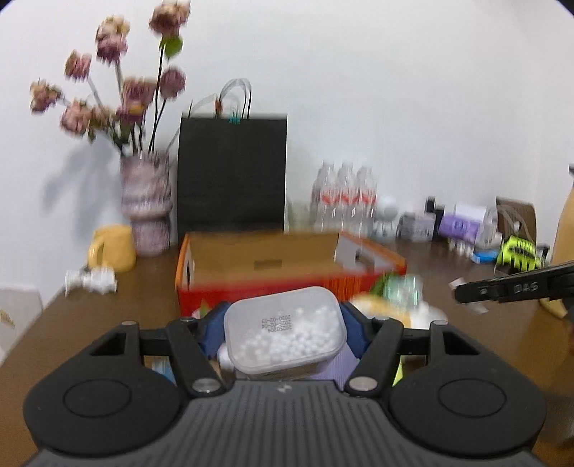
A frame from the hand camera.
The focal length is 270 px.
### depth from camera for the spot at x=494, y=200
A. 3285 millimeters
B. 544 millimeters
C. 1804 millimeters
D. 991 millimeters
D.

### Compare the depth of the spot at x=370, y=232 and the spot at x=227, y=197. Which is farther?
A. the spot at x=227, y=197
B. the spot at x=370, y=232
B.

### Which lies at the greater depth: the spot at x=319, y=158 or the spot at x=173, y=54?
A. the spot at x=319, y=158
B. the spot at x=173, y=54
A.

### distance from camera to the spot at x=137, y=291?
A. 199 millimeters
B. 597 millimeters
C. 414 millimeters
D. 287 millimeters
C.

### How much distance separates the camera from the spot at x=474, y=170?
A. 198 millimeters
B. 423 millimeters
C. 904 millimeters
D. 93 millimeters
C.

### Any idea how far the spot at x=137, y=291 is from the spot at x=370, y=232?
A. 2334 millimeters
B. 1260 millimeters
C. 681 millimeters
C.

